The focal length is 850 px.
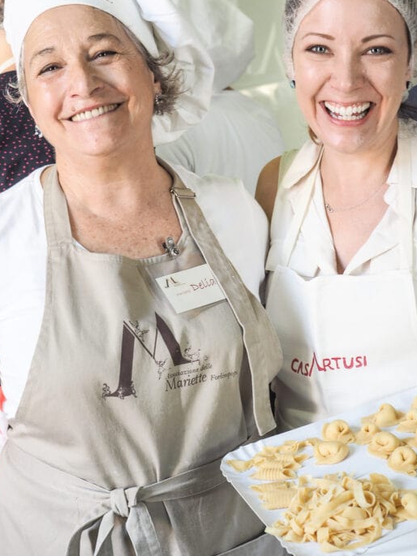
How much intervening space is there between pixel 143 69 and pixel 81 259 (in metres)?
0.35

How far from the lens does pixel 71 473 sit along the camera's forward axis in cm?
125

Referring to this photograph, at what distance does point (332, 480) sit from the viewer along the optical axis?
4.03 feet

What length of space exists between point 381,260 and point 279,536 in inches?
22.5

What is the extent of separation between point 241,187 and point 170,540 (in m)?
0.64

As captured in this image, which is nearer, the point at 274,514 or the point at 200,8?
the point at 274,514

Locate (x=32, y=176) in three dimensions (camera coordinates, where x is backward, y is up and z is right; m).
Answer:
(-1.41, 0.17, -0.29)

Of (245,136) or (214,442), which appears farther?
(245,136)

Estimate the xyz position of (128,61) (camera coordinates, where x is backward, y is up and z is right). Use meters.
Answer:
(-1.37, 0.35, -0.13)

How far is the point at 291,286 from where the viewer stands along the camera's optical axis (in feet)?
5.02

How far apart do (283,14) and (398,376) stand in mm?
732

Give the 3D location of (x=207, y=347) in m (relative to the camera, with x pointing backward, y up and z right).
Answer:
(-1.30, -0.11, 0.00)

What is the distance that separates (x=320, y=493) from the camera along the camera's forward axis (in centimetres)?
121

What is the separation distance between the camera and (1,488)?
4.45ft

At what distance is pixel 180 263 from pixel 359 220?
0.39m

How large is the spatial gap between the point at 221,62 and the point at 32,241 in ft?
4.22

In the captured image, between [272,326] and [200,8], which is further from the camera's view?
[200,8]

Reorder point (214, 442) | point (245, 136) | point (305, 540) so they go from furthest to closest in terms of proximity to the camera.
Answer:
point (245, 136)
point (214, 442)
point (305, 540)

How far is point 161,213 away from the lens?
1413mm

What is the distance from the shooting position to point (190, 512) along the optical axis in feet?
4.24

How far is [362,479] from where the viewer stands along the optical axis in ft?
4.05

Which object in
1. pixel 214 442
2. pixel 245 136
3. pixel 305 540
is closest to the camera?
pixel 305 540

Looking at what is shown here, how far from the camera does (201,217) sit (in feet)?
4.73
